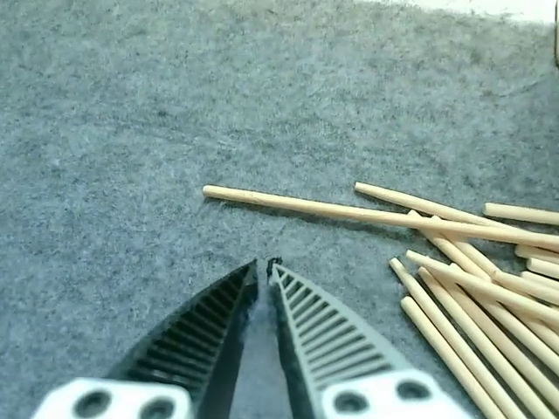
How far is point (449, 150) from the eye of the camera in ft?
0.645

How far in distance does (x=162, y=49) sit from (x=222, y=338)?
0.648 feet

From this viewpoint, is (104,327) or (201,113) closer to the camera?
(104,327)

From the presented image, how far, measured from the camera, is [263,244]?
0.613ft

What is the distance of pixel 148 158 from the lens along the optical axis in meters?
0.210

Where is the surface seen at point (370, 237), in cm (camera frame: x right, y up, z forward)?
(4.3, -1.3, 18.3)

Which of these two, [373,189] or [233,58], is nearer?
[373,189]

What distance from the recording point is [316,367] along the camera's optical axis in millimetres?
87

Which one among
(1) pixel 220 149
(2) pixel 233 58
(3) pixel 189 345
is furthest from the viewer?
(2) pixel 233 58

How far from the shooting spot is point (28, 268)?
193mm

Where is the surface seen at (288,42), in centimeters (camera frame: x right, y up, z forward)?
(0.6, 9.7, 23.1)

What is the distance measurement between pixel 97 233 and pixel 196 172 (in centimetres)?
5.8

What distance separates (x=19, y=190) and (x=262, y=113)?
0.443 feet

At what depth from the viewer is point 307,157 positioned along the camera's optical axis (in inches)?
7.95

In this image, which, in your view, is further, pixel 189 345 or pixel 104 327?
pixel 104 327

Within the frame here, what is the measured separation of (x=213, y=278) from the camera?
0.183 metres

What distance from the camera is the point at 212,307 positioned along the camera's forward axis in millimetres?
110

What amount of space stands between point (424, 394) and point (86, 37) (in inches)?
10.45

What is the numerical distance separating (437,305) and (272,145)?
0.110 meters

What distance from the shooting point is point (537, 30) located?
220 mm

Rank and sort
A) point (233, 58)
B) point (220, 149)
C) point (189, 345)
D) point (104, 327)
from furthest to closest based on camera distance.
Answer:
point (233, 58) → point (220, 149) → point (104, 327) → point (189, 345)

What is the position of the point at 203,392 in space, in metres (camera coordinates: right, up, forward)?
(-0.015, -0.037, 0.079)

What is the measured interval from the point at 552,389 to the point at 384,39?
0.614 ft
